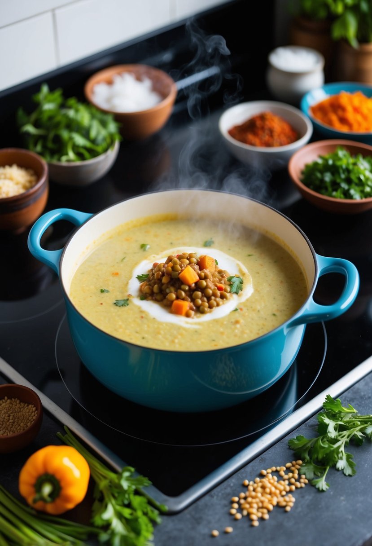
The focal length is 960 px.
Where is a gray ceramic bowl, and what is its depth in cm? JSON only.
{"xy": [260, 151], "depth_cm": 117.7}
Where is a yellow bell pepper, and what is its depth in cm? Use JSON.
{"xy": [54, 479], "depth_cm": 83.4}
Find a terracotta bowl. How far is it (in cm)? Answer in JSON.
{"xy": [144, 116], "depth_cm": 120.1}
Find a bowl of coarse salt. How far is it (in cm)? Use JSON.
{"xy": [133, 98], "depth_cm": 121.8}
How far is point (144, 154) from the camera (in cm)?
124.1
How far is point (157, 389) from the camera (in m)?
0.872
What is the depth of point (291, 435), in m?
0.913
